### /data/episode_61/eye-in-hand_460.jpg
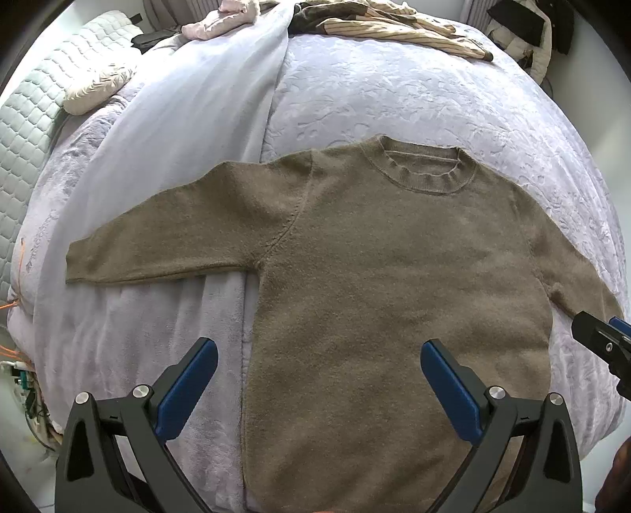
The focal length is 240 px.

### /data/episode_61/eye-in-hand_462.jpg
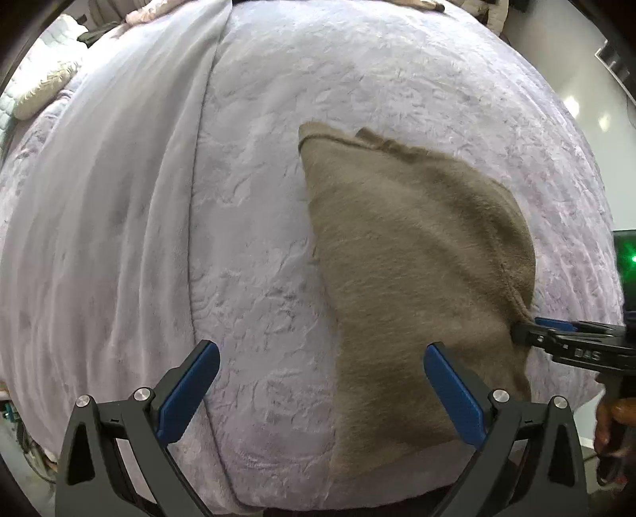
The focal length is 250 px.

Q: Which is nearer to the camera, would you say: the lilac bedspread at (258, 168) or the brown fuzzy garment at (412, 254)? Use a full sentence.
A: Checking the lilac bedspread at (258, 168) against the brown fuzzy garment at (412, 254), the one with less depth is the brown fuzzy garment.
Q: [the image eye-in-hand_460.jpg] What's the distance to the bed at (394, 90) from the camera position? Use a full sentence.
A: The z-distance from the camera to the bed at (394, 90) is 36.0 cm.
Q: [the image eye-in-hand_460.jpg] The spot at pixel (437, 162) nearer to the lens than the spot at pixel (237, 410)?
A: nope
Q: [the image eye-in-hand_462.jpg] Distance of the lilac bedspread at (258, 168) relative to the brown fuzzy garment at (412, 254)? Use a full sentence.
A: Between the brown fuzzy garment at (412, 254) and the lilac bedspread at (258, 168), the distance is 18.0 cm.
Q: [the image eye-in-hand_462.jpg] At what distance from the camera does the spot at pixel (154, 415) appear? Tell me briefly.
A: The spot at pixel (154, 415) sits 5.5 cm from the camera.
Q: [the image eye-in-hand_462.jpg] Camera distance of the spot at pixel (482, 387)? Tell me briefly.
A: The depth of the spot at pixel (482, 387) is 6.9 cm.
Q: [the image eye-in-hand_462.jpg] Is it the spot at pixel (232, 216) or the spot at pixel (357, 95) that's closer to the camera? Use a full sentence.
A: Comparing the spot at pixel (232, 216) with the spot at pixel (357, 95), the nearer to the camera is the spot at pixel (232, 216).
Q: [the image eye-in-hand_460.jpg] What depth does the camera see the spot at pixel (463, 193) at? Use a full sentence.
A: Seen from the camera, the spot at pixel (463, 193) lies at a depth of 28.7 cm.
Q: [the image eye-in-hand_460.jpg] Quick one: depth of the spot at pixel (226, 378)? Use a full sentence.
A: The distance from the camera to the spot at pixel (226, 378) is 23.2 cm.
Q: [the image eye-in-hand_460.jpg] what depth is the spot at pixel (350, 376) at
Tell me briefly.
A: The spot at pixel (350, 376) sits 22.6 cm from the camera.
